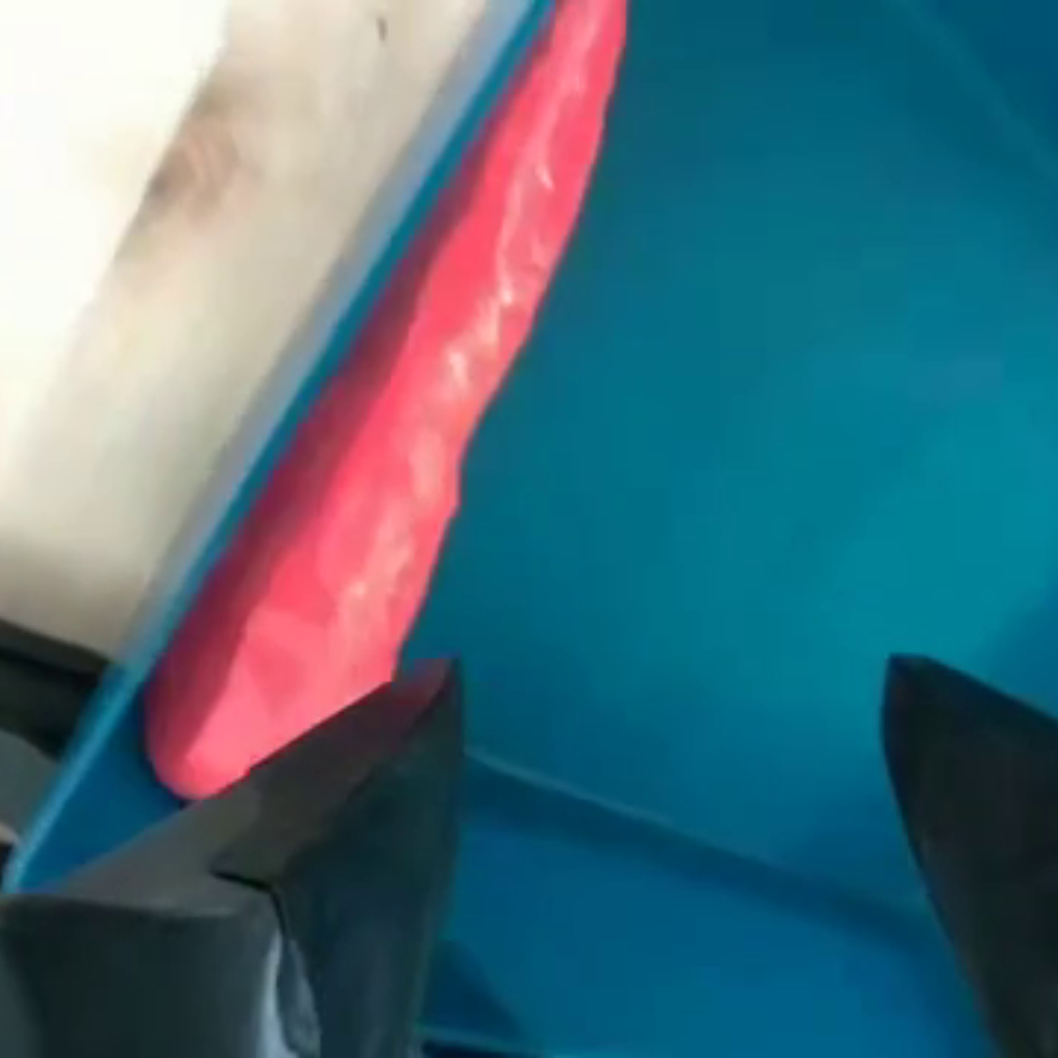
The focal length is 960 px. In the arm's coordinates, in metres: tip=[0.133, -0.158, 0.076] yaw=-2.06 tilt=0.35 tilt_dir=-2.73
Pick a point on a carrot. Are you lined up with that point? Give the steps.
Carrot: at (407, 442)
Where the gripper would land: (518, 406)
Offset right in the image: about -0.023 m
Offset up in the image: about 0.011 m (measured in the arm's xy plane; from this camera angle, the point appears below the landing spot)
Image right, in the arm's axes = (cos(yaw), sin(yaw)) = (cos(-2.06), sin(-2.06)) = (-0.470, -0.883)
Image up, in the arm's axes = (-sin(yaw), cos(yaw)) = (0.883, -0.470)
Move = offset right * image right + offset up * image up = -0.023 * (-0.470, -0.883) + 0.011 * (0.883, -0.470) = (0.021, 0.015) m
Target = tip + move = (0.133, -0.158) + (0.021, 0.015) = (0.154, -0.143) m
Distance to move = sqrt(0.021^2 + 0.015^2) = 0.026 m
Lined up (within 0.02 m)? 0.026 >= 0.02, so no
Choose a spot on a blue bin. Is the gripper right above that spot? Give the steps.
Blue bin: at (874, 442)
Where the gripper would land: (518, 406)
Offset right in the image: about 0.076 m
Offset up in the image: about -0.017 m
Image right, in the arm's axes = (cos(yaw), sin(yaw)) = (cos(-2.06), sin(-2.06)) = (-0.470, -0.883)
Image up, in the arm's axes = (-sin(yaw), cos(yaw)) = (0.883, -0.470)
Move = offset right * image right + offset up * image up = 0.076 * (-0.470, -0.883) + (-0.017) * (0.883, -0.470) = (-0.051, -0.059) m
Target = tip + move = (0.133, -0.158) + (-0.051, -0.059) = (0.082, -0.217) m
Distance to move = sqrt((-0.051)^2 + (-0.059)^2) = 0.078 m
Lined up (within 0.02 m)? 0.078 >= 0.02, so no
